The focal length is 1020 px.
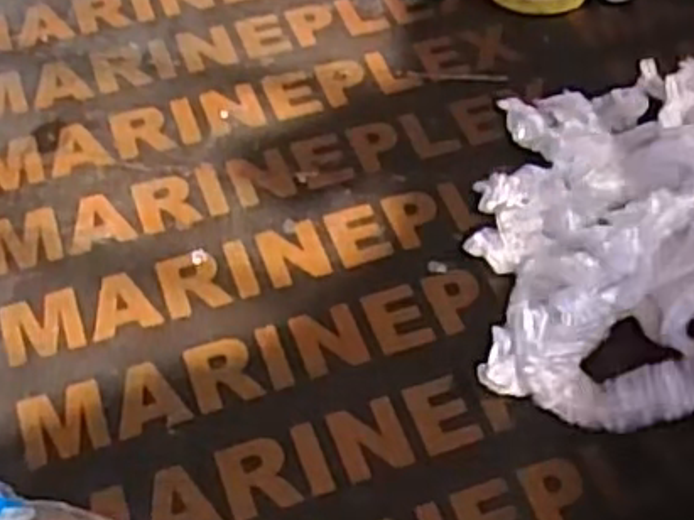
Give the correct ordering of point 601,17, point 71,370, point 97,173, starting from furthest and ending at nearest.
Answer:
point 601,17
point 97,173
point 71,370

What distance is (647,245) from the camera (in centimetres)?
41.3

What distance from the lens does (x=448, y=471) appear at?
40.8 centimetres

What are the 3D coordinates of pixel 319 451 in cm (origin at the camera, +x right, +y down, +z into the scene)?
(-1.1, 7.8, 41.7)

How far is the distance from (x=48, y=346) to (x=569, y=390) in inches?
8.84

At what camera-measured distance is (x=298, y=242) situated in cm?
48.1

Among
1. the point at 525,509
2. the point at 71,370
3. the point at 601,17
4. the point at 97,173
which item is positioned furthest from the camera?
the point at 601,17

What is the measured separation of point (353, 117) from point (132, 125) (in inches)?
4.47

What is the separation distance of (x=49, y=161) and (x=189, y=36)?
0.110m

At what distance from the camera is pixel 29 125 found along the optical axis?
20.88 inches

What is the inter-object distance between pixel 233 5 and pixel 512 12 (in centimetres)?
16.0

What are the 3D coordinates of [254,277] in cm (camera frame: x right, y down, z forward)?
(-4.2, 0.8, 46.9)

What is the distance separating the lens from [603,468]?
40.8cm

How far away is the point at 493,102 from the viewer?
53.0 cm

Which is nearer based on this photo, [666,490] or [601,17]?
[666,490]

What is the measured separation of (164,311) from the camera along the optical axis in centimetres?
46.0

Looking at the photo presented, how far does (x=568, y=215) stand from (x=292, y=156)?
0.141 metres

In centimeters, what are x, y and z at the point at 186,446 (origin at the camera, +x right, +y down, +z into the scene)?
(-6.5, 7.6, 42.1)

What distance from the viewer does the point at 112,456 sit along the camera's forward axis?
420 mm

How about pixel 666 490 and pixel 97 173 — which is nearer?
pixel 666 490

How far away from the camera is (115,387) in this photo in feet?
1.441

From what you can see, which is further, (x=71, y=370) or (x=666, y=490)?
(x=71, y=370)

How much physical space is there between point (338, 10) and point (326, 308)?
0.205m
